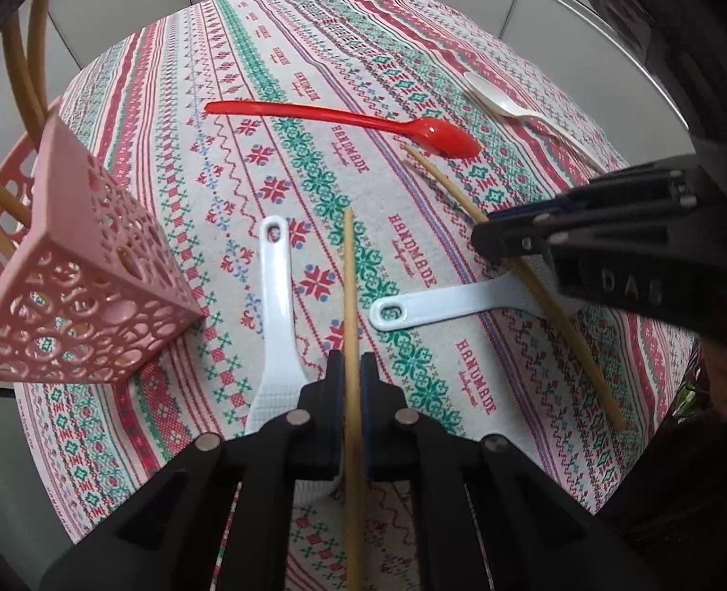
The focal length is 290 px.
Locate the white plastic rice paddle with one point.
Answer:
[440,307]

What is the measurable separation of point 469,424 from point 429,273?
0.07 metres

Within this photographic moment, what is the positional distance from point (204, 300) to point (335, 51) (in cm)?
21.9

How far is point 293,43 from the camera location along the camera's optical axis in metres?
0.18

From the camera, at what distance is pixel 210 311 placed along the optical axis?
0.12m

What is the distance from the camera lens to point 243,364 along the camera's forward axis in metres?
0.11

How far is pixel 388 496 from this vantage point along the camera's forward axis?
0.11 m

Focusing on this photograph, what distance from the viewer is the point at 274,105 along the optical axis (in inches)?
6.00

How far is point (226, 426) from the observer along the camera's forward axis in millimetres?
106

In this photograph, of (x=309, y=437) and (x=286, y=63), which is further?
(x=286, y=63)

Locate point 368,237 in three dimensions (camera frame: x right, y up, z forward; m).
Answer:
(0.002, 0.027, 0.134)

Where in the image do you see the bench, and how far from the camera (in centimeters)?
(458,369), 12.3 centimeters

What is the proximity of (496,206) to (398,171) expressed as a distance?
0.06 metres

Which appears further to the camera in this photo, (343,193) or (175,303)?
(343,193)

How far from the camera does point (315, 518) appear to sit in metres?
0.10

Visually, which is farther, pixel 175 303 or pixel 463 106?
pixel 463 106

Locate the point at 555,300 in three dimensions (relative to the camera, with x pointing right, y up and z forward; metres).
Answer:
(0.106, -0.003, 0.135)

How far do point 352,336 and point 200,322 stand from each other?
0.07 meters

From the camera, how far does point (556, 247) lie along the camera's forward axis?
70 mm

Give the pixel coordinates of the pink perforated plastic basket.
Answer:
(90, 312)
